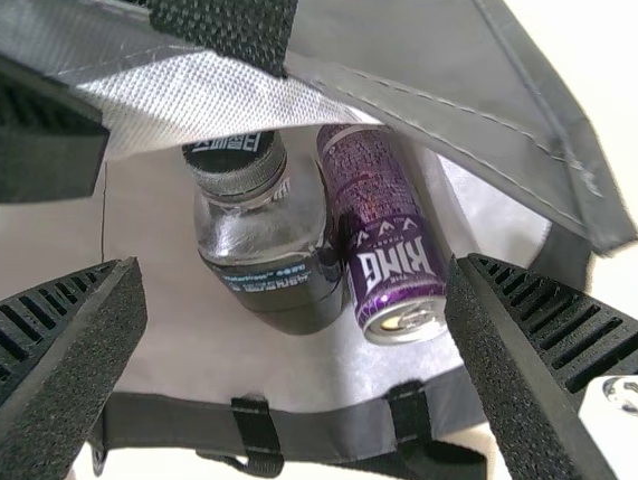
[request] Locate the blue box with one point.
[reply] can't see any blue box
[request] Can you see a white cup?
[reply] no
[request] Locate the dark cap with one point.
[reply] (232, 165)
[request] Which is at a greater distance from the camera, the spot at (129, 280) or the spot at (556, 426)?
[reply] the spot at (129, 280)
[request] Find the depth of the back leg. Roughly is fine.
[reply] back leg not visible
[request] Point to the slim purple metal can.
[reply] (387, 228)
